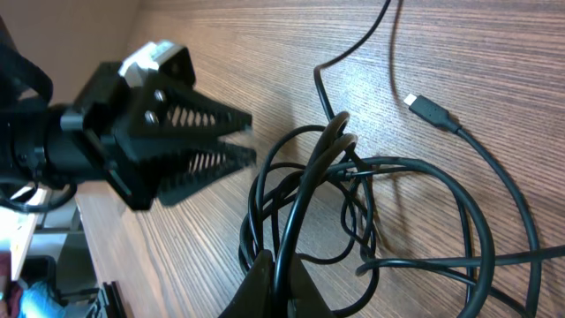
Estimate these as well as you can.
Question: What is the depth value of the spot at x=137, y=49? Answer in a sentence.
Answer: That's 0.631 metres.

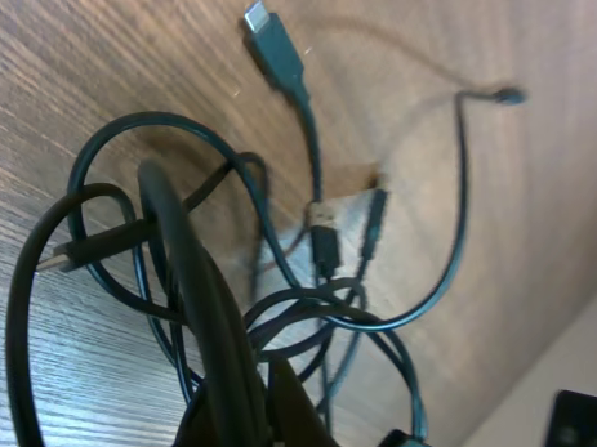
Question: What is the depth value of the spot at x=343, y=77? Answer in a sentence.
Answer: That's 0.173 metres.

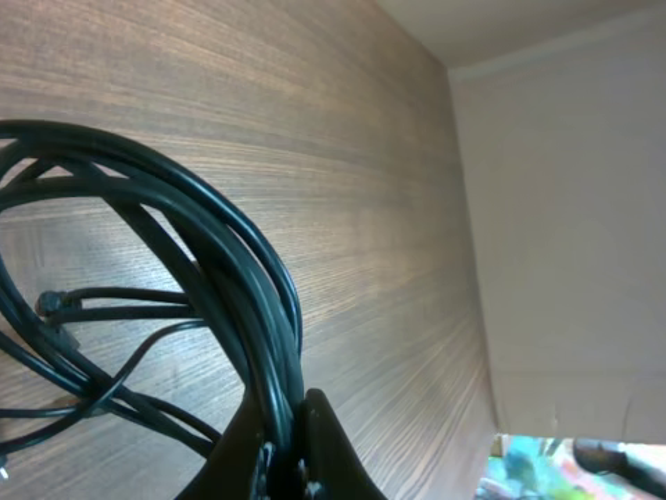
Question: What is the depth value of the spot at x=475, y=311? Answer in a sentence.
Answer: That's 0.907 metres.

